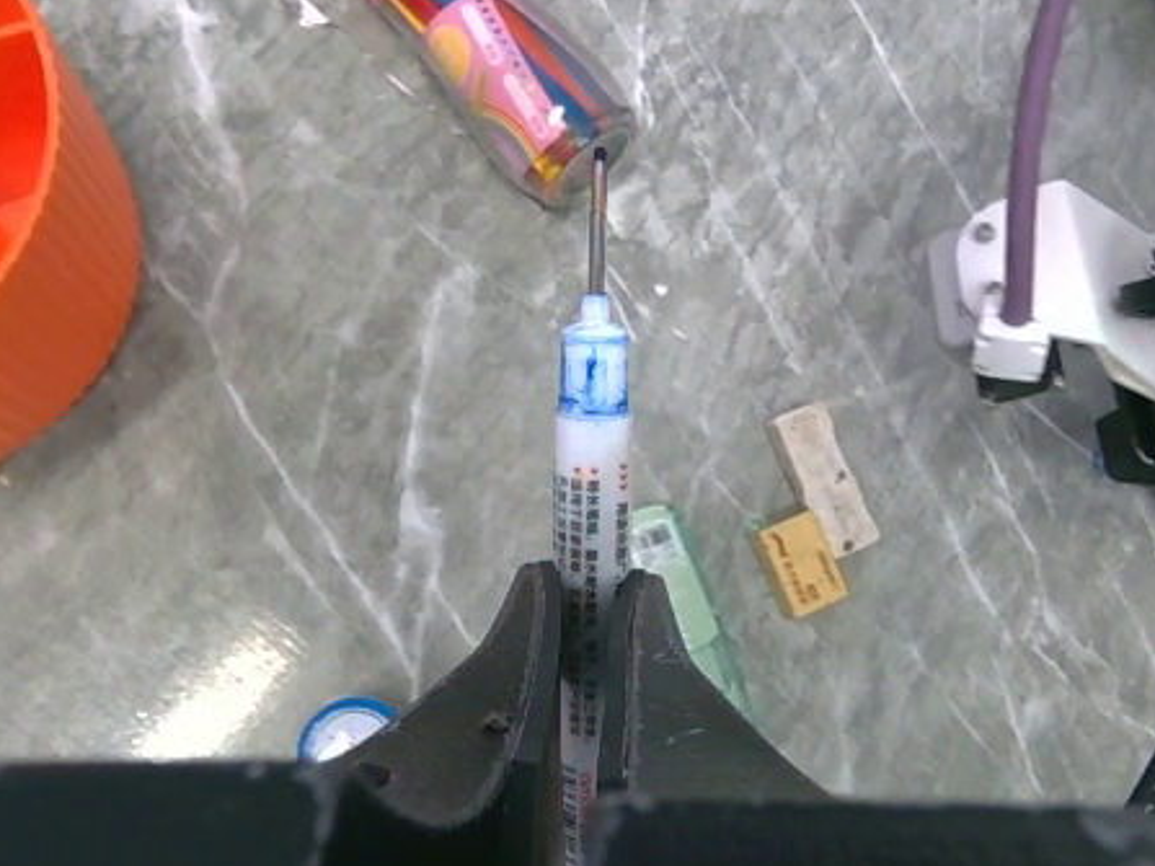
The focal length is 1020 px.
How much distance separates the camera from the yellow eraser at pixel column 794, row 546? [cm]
Estimated at 34.8 cm.
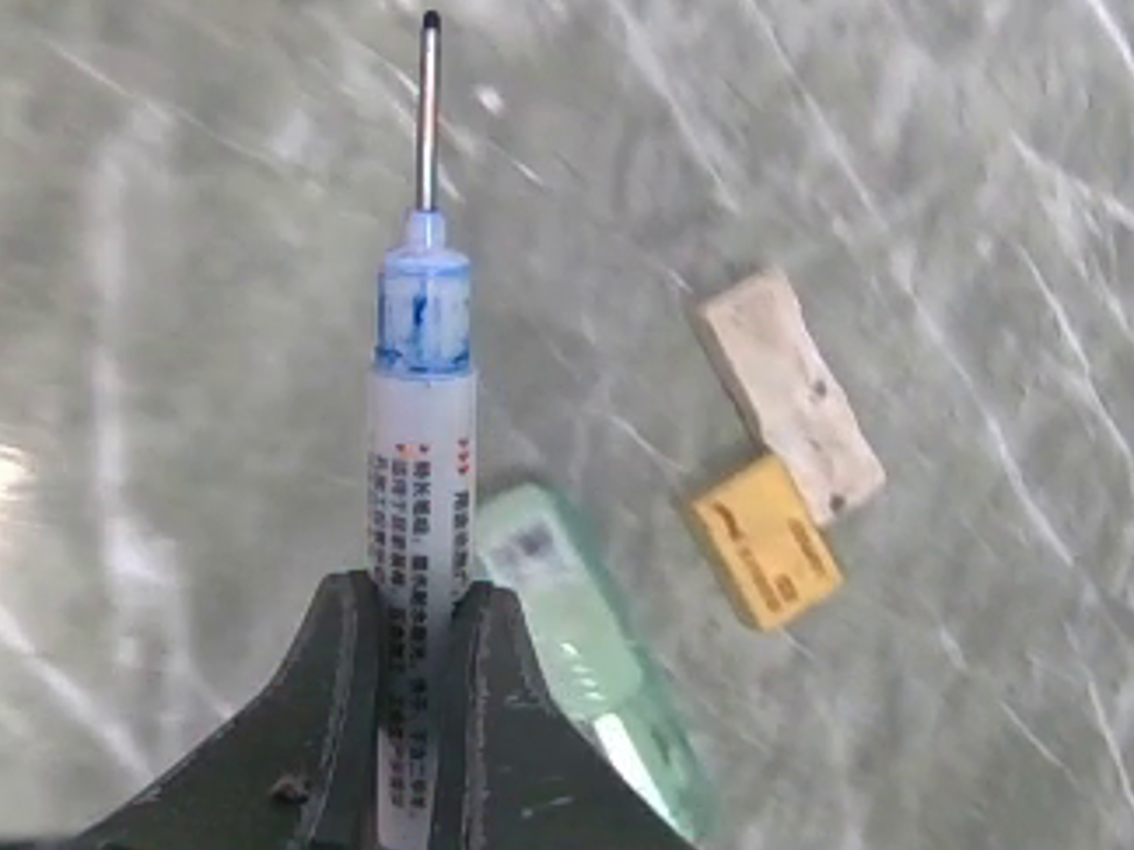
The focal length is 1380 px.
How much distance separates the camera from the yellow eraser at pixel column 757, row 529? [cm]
Estimated at 29.1 cm.
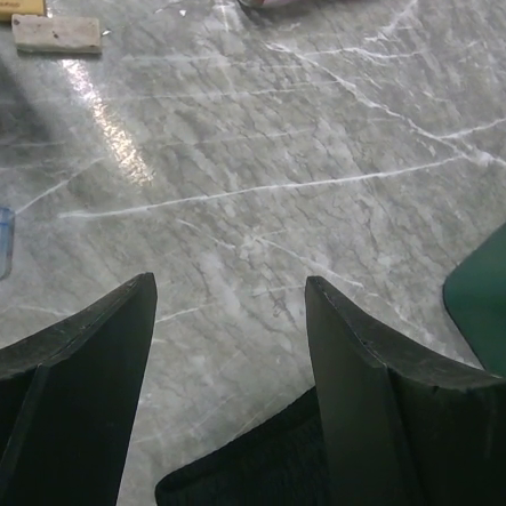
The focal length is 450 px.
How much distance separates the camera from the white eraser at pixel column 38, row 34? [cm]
Estimated at 29.0 cm.
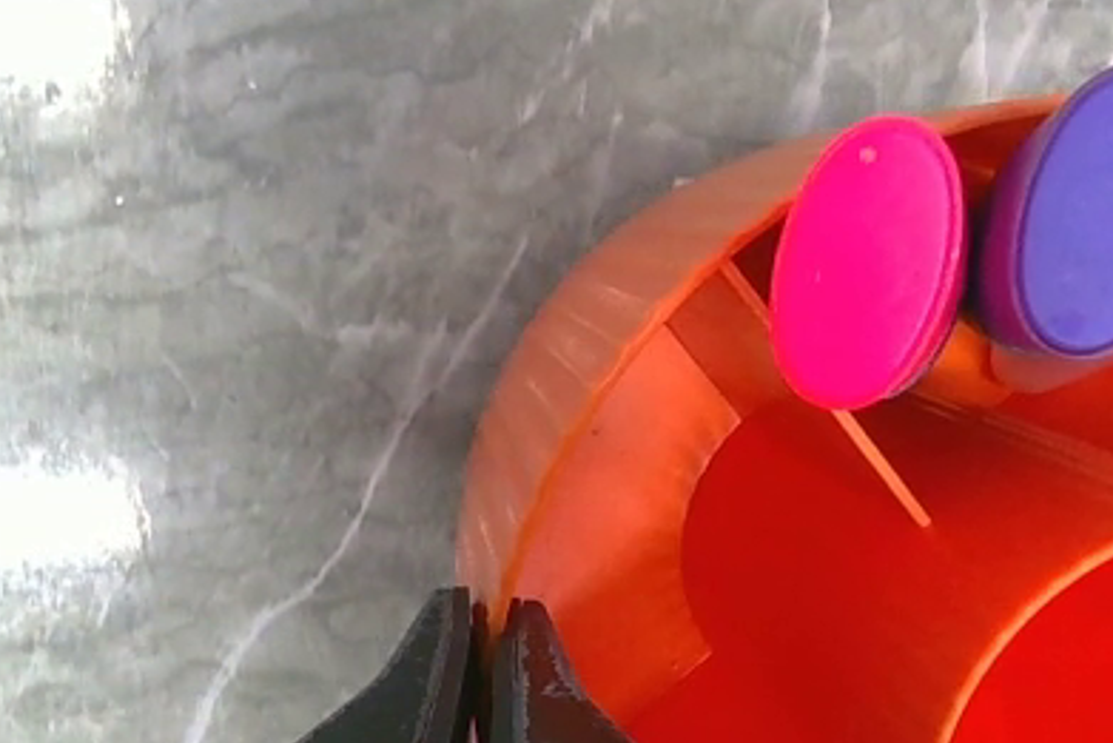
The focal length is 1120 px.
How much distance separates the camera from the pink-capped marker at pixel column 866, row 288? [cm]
Estimated at 11.6 cm.
